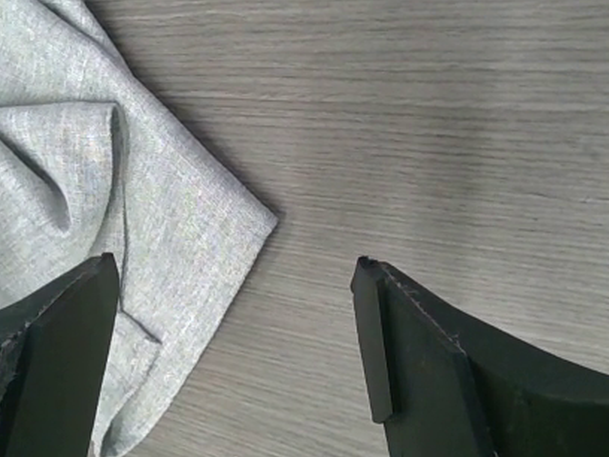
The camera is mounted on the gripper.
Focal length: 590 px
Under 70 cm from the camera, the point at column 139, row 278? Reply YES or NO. YES.
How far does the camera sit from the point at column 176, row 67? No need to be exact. 26 cm.
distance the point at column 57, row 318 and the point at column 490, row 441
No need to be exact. 7 cm.
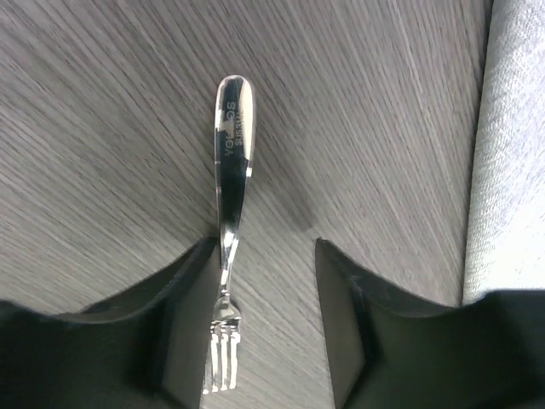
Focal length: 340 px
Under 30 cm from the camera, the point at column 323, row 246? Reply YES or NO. YES.
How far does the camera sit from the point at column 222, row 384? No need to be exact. 21 cm.
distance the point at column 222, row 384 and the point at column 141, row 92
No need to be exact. 18 cm.
